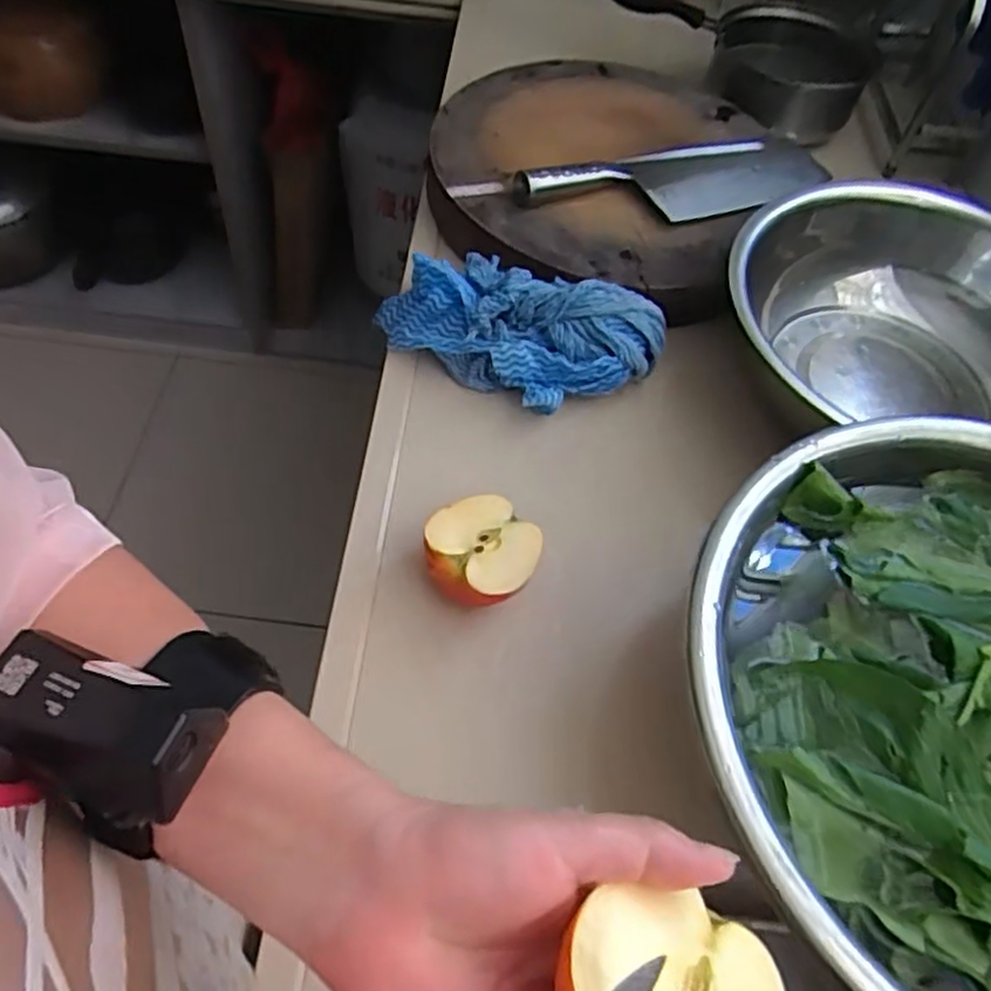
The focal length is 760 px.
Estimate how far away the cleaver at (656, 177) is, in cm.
73.5
